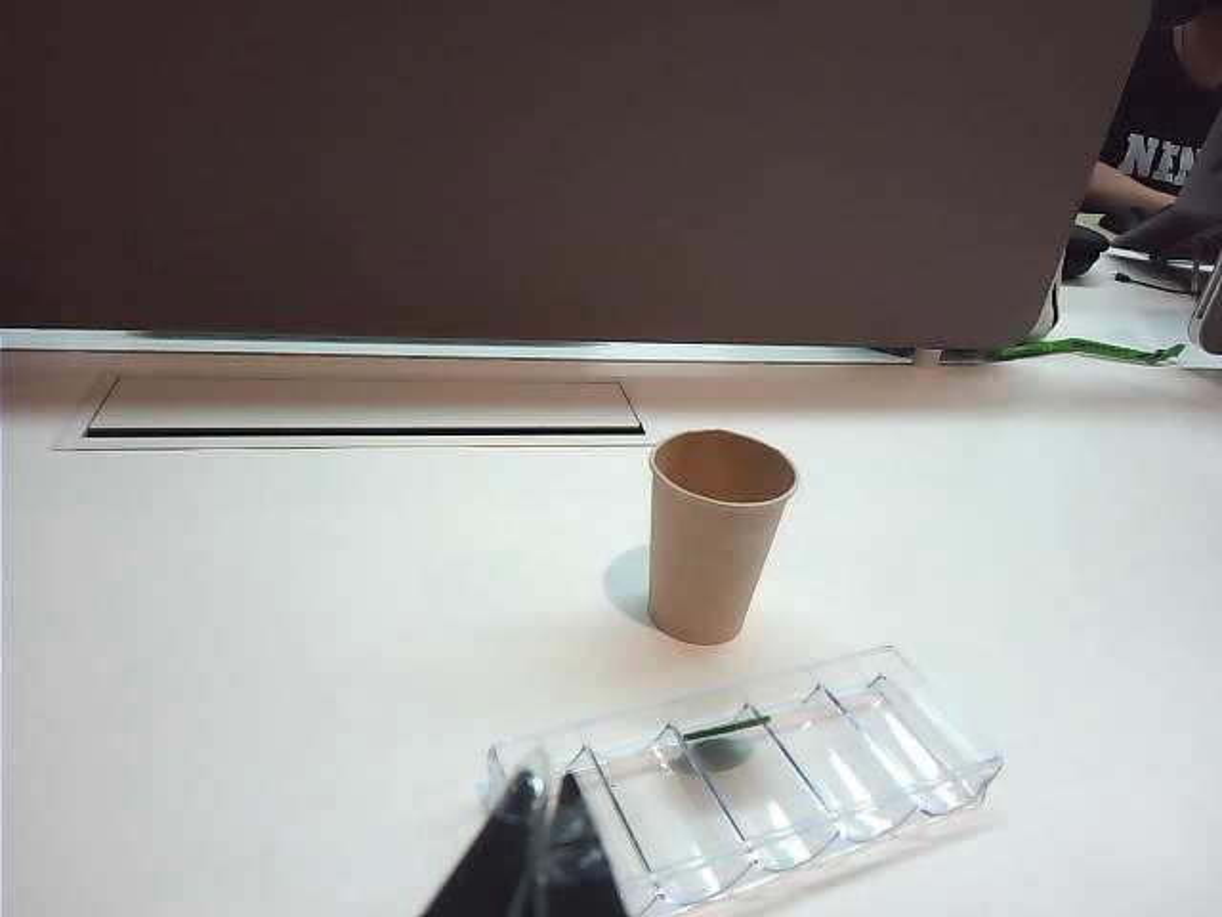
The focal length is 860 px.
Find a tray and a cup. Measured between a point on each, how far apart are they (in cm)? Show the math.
Tray: at (728, 788), depth ≈ 36.1 cm
Cup: at (694, 591), depth ≈ 42.3 cm
Gap across the image ≈ 7.3 cm
Depth gap = 42.3 − 36.1 = 6.2 cm
Distance = √(gap across the image² + depth gap²) = √(7.3² + 6.2²) = 9.6 cm
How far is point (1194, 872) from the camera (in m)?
0.352
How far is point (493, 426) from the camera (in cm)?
62.4
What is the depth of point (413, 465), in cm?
56.5
